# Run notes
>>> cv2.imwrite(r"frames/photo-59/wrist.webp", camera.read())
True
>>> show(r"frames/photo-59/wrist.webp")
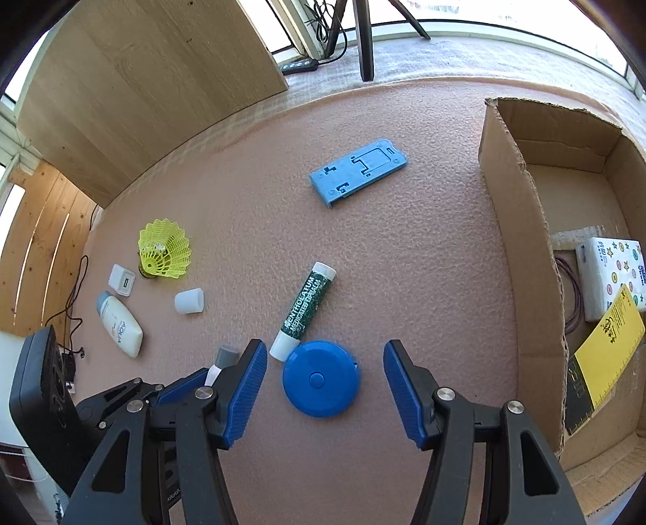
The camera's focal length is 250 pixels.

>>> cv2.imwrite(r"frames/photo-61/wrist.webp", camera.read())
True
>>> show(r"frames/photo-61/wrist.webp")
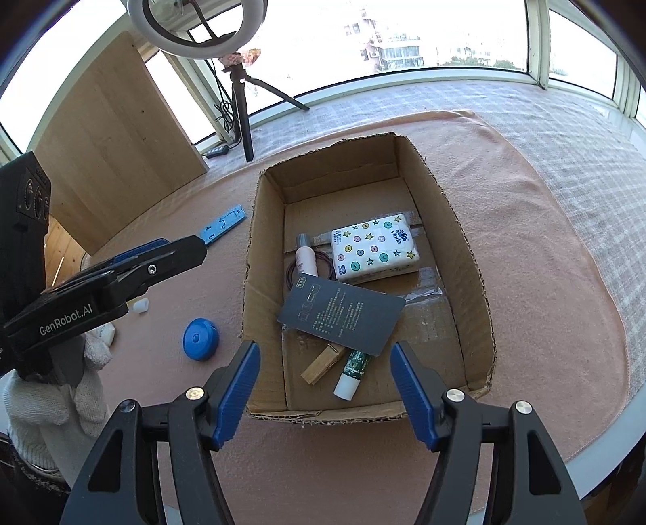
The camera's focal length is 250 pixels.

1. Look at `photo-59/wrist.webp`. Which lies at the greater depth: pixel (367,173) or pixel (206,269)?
Pixel (206,269).
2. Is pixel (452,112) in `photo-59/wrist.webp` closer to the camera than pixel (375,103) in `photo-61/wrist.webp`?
Yes.
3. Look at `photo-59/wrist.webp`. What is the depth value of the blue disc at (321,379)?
130 mm.
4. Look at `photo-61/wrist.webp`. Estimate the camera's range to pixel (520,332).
157 mm.
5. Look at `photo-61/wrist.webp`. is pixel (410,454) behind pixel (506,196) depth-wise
No.
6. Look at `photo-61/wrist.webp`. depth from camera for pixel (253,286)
190 mm.
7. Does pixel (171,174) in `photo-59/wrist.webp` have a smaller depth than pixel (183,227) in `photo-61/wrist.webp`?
Yes.
